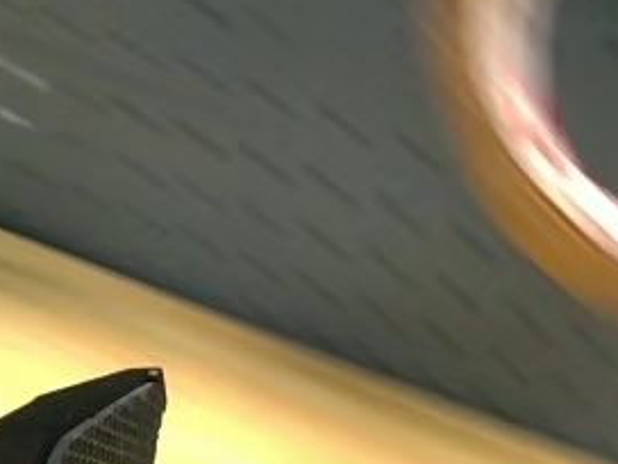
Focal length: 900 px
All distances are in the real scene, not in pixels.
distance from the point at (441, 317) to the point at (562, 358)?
4.2 cm
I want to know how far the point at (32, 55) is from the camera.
29.6 cm
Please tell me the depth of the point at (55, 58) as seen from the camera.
29.3 cm
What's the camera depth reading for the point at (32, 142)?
32.2 cm
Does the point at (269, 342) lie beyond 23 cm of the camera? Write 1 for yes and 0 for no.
1
